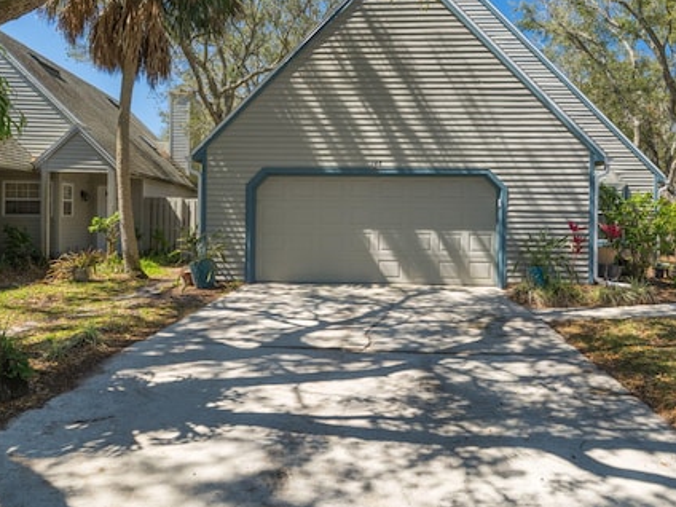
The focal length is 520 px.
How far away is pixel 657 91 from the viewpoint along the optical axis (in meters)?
19.6

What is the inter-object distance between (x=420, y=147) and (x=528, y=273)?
3.20 m

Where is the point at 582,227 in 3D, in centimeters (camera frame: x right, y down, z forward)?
(474, -51, 957)

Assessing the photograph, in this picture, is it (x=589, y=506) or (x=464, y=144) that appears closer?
(x=589, y=506)

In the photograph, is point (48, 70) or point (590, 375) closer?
point (590, 375)

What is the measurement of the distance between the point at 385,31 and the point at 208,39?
458 centimetres

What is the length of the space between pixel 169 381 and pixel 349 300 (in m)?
4.16

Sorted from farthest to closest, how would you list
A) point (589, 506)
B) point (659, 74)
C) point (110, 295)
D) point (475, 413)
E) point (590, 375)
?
1. point (659, 74)
2. point (110, 295)
3. point (590, 375)
4. point (475, 413)
5. point (589, 506)

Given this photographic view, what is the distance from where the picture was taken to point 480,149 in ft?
31.9

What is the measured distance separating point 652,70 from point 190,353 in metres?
21.1

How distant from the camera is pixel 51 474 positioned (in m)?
3.47

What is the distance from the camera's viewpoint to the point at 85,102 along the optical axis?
16.8m

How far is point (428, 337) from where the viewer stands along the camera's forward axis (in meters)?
6.63

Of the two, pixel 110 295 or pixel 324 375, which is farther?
pixel 110 295

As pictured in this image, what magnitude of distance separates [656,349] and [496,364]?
206 cm

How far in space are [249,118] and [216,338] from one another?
5.17 meters

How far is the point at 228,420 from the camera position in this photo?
425 centimetres

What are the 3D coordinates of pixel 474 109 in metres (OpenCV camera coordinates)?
(2.66, -2.81, 9.68)

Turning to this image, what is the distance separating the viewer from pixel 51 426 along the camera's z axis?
4185mm

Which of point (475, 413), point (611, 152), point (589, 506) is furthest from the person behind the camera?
point (611, 152)

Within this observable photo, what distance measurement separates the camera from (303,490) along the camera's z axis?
320 centimetres

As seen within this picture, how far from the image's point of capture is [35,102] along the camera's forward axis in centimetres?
1398

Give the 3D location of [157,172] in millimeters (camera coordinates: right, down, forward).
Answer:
(-5434, -2482, 16214)
